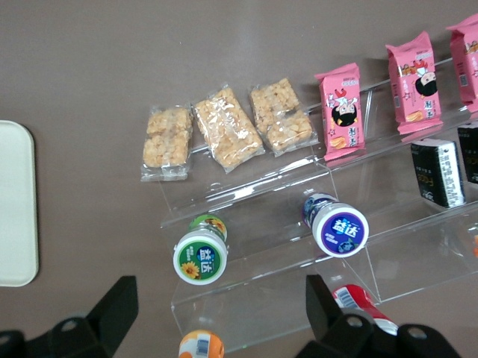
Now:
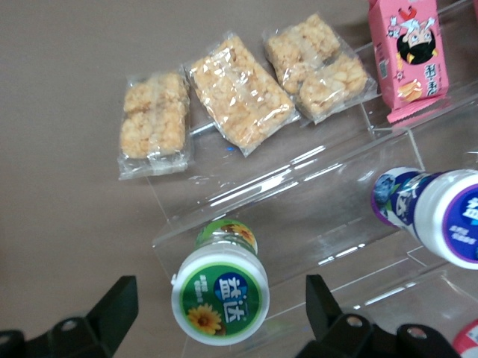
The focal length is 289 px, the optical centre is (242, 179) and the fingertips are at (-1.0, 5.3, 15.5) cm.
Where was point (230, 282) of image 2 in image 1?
[206, 251]
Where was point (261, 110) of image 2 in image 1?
[239, 144]
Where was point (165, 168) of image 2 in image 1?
[172, 176]
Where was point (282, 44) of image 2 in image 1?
[260, 98]
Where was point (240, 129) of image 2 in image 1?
[225, 154]
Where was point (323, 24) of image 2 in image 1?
[289, 88]
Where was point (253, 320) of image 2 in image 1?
[216, 272]
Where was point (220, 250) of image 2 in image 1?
[202, 234]
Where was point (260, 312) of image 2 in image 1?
[220, 269]
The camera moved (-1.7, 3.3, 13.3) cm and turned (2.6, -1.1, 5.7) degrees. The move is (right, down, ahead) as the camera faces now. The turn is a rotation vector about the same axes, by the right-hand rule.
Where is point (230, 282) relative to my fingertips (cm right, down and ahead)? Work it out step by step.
In image 1: (206, 251)
Lens distortion: small
Without the rotation = (206, 251) rotated by (-2.6, 1.1, -5.7) degrees = (219, 268)
Shift in y = 268 - 282 = -14 px
Pixels from centre = 268 - 179 = 89 px
Depth = (focal length * move down - pixels from centre * move ahead) / shift = (289 * 3.3 - 89 * 13.3) / (-14) = (953.7 - 1183.7) / (-14) = -230 / (-14) = 16.4 cm
Right of the camera = (x - centre x) * depth / focal length = (230 - 242) * 16.4 / 289 = -0.7 cm
Down from the camera = (y - centre y) * depth / focal length = (282 - 179) * 16.4 / 289 = 5.8 cm
From the fingertips = (right, down, depth) - fingertips = (-0.7, 5.8, 16.4) - (-1.0, 5.3, 15.5) = (0.3, 0.5, 0.9) cm
Between the fingers? maybe
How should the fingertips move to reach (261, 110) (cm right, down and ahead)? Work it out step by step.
In image 1: (239, 144)
Lens distortion: small
Without the rotation = (239, 144) rotated by (-2.6, 1.1, -5.7) degrees = (242, 157)
Shift in y = 157 - 110 = 47 px
Pixels from centre = 157 - 179 = -22 px
Depth = (focal length * move down - pixels from centre * move ahead) / shift = (289 * 3.3 - (-22) * 13.3) / 47 = (953.7 - (-292.6)) / 47 = 1246.3 / 47 = 26.5 cm
Right of the camera = (x - centre x) * depth / focal length = (261 - 242) * 26.5 / 289 = 1.7 cm
Down from the camera = (y - centre y) * depth / focal length = (110 - 179) * 26.5 / 289 = -6.3 cm
From the fingertips = (right, down, depth) - fingertips = (1.7, -6.3, 26.5) - (-1.0, 5.3, 15.5) = (2.7, -11.6, 11.0) cm
Between the fingers? no
